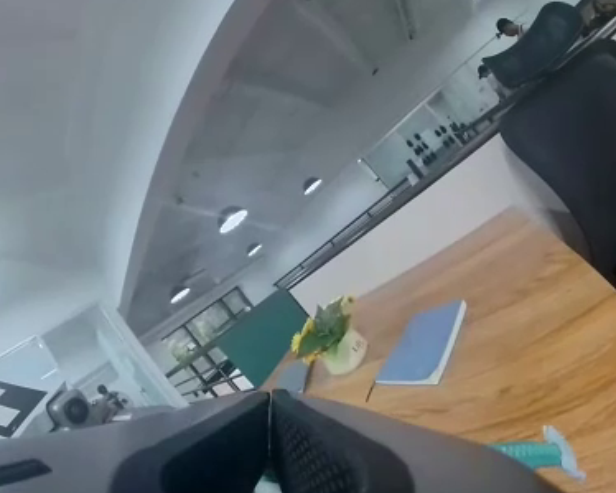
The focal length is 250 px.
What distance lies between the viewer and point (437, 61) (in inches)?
173.25

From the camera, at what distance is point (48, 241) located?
1.891m

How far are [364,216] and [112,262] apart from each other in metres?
4.912

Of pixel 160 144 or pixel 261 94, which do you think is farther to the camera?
pixel 261 94

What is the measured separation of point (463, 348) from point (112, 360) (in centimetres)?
441.4

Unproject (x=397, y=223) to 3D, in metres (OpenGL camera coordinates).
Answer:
(0.323, 0.085, -0.886)

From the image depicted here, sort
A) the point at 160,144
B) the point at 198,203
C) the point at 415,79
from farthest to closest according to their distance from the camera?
the point at 415,79 → the point at 198,203 → the point at 160,144

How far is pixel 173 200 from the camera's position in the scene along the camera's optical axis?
372.1 centimetres

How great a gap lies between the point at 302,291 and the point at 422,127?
5533 millimetres

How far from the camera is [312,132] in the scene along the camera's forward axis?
5.219 metres

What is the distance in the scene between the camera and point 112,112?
140.8 centimetres

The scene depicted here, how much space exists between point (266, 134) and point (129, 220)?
3.149 metres

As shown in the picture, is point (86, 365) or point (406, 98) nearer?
point (86, 365)

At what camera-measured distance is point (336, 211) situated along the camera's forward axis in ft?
18.932

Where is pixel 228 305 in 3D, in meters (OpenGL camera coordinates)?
(-1.708, -1.276, -5.040)

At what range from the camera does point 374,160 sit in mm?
5770

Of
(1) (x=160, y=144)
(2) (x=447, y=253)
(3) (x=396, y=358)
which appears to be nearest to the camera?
(3) (x=396, y=358)

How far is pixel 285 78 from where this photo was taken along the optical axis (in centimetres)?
358.8

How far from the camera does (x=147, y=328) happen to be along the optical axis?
455.6 cm

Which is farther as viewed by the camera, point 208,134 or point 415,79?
point 415,79

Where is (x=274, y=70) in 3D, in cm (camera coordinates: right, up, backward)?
(-43.3, 266.2, -332.8)

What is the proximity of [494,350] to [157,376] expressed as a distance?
359.2cm

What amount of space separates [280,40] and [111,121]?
266.0 cm
